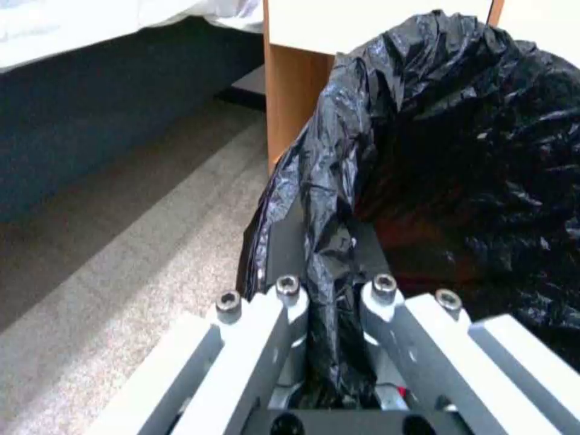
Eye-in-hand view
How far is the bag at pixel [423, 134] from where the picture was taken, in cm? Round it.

approx. 16 centimeters

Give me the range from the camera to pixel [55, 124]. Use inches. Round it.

approx. 16 inches

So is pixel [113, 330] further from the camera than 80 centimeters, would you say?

no

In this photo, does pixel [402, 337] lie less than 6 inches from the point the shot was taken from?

yes

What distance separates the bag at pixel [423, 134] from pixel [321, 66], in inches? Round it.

approx. 28 inches

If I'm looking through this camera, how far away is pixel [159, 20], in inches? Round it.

approx. 17 inches

